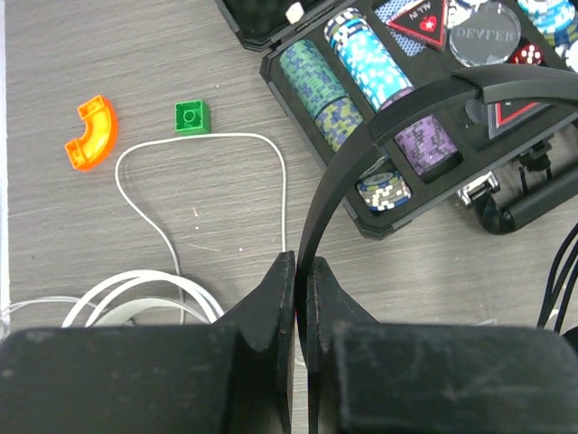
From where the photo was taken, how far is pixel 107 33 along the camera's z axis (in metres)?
0.487

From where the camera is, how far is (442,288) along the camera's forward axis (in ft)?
1.217

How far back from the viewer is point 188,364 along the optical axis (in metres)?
0.033

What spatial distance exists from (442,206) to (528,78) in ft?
0.981

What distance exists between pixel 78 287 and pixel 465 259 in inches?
16.66

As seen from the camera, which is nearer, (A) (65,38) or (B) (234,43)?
(B) (234,43)

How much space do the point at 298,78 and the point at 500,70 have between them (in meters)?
0.277

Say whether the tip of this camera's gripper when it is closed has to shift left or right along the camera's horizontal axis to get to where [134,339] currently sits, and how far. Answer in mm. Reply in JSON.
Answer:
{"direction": "left", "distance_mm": 18}

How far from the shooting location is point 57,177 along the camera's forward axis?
478 mm

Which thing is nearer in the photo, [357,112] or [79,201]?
[357,112]

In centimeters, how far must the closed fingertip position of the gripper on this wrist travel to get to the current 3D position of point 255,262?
26.9

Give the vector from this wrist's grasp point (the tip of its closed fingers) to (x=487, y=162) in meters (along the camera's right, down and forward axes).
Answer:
(0.166, -0.066, 0.177)

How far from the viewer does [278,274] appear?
4.79 inches

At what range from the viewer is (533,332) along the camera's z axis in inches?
1.30

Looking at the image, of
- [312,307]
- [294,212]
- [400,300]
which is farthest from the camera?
[294,212]

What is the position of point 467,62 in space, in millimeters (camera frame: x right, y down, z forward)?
(158, -136, 337)

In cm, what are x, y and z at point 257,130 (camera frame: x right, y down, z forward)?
(-3.3, -9.4, 43.0)

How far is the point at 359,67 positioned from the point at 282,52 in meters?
0.080

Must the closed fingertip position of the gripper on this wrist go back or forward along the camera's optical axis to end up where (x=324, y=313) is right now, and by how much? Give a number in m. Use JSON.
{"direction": "back", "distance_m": 0.059}

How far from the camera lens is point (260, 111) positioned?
1.415 feet

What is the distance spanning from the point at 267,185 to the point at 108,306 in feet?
0.738

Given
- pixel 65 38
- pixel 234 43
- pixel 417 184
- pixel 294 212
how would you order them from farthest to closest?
pixel 65 38
pixel 234 43
pixel 294 212
pixel 417 184

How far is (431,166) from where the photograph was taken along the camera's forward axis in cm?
32.5

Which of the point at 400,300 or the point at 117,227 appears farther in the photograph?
the point at 117,227

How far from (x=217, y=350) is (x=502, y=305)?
38.9cm

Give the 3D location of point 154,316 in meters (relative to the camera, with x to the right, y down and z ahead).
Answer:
(-0.146, 0.109, 0.431)

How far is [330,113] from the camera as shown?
0.345m
